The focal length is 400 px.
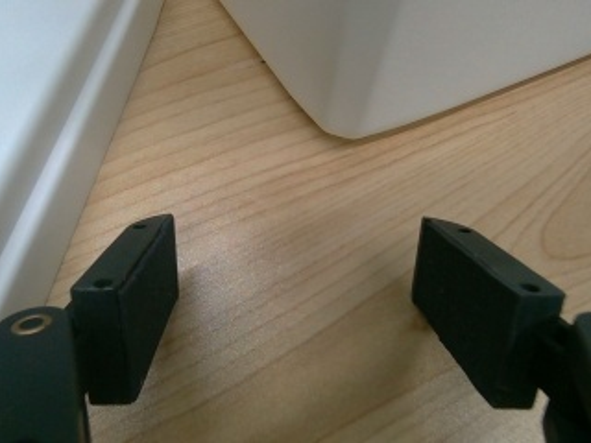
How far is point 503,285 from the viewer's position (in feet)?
0.214

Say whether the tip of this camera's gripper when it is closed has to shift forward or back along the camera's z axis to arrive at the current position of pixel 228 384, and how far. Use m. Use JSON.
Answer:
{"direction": "back", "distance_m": 0.017}

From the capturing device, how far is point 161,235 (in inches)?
3.31

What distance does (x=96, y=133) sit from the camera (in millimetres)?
118

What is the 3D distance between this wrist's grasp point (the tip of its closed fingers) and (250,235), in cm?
1.3

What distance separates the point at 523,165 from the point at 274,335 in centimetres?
10.0

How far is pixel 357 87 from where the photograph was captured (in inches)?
4.33

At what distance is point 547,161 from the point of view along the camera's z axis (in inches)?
5.52

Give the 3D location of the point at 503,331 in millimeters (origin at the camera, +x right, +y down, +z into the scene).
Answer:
(32, 17, 65)

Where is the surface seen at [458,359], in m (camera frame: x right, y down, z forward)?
(0.031, 0.026, 0.079)

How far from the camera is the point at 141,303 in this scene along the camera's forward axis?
0.234ft

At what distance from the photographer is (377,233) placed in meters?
0.121

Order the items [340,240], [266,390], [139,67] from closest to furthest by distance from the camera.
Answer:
[266,390] → [340,240] → [139,67]

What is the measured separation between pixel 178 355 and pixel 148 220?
3.5cm

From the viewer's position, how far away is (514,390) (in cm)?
6.7

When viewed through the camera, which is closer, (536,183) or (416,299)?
(416,299)

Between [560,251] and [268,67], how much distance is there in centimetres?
11.4

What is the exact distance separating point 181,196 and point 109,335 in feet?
0.206

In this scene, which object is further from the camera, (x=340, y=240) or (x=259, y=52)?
(x=259, y=52)

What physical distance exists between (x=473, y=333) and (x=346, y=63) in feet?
0.227

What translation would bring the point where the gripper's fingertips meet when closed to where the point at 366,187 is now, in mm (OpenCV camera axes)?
(23, -18, 14)

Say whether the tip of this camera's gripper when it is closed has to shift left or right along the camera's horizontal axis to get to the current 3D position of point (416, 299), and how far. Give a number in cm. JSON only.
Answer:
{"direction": "right", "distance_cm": 3.3}

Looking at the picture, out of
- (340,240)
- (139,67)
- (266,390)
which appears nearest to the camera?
(266,390)

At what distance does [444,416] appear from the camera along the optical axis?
0.099m

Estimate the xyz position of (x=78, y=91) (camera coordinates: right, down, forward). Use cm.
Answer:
(-6.3, -3.8, 11.1)

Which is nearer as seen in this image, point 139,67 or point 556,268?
point 556,268
